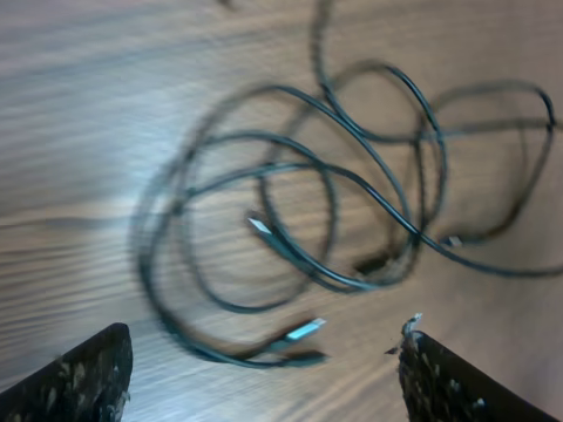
depth of the spot at pixel (146, 388)	0.221 m
the spot at pixel (219, 341) ↔ the spot at pixel (146, 388) distance	0.050 m
range to the spot at pixel (425, 149)	0.317 m
distant one of the spot at pixel (115, 333), the spot at pixel (219, 341)	the spot at pixel (219, 341)
closer one (the spot at pixel (243, 264), the spot at pixel (108, 271))	the spot at pixel (108, 271)
the spot at pixel (204, 300) z distance from camera	0.236 m
3D dist the spot at pixel (425, 149) to the spot at pixel (243, 264)	0.181 m
